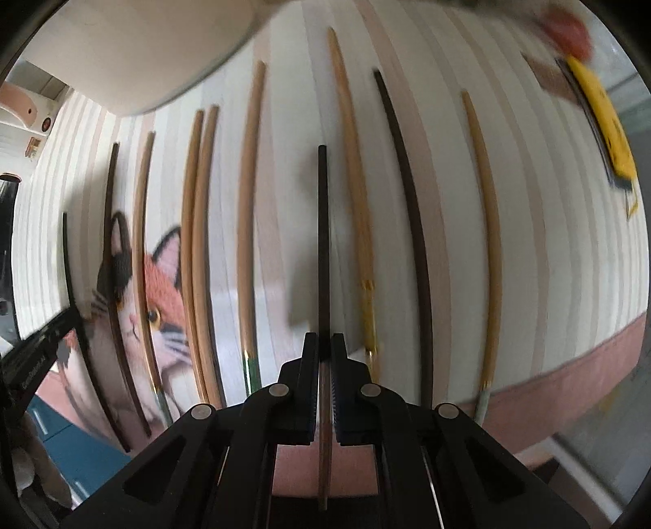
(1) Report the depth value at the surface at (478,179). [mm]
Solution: 108 mm
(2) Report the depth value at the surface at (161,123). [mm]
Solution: 121 mm
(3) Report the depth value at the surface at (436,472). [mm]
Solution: 50 mm
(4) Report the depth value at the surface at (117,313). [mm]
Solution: 129 mm
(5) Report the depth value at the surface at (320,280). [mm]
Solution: 117 mm
